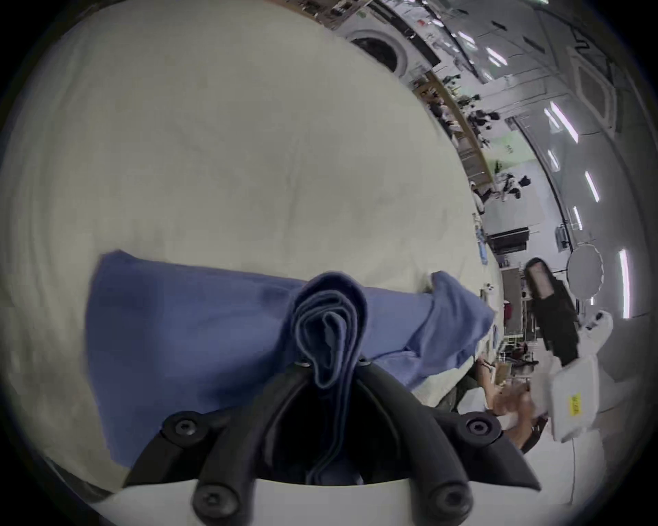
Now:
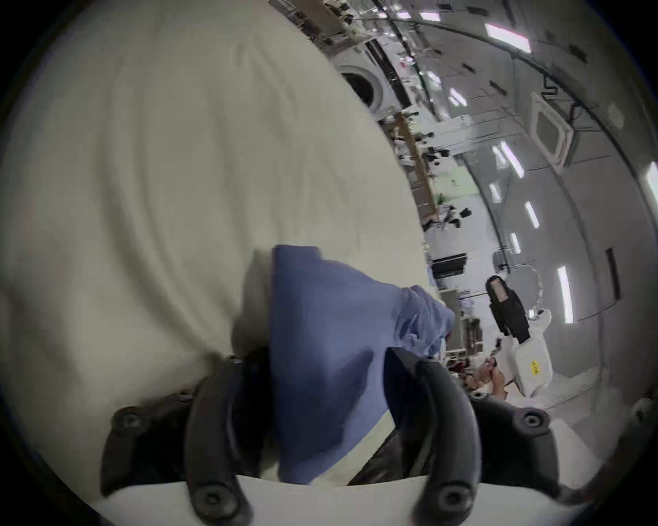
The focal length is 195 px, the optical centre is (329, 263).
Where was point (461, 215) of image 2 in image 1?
[520, 184]
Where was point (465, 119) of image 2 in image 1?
[509, 80]
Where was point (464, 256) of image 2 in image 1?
[526, 230]
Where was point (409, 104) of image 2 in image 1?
[438, 61]
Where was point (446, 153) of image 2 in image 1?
[497, 116]
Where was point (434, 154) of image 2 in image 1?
[483, 117]
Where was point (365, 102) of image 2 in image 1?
[389, 66]
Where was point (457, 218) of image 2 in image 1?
[517, 187]
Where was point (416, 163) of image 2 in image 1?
[464, 129]
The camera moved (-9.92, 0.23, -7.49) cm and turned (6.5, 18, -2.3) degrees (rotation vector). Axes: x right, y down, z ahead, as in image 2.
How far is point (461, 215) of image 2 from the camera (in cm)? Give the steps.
Same point in image 1: (520, 184)
Lens distortion: too large to triangulate
Depth by eye ≈ 356.9 cm
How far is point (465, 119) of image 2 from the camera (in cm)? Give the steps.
Same point in image 1: (509, 80)
Lens distortion: too large to triangulate
Depth by eye ≈ 426.9 cm
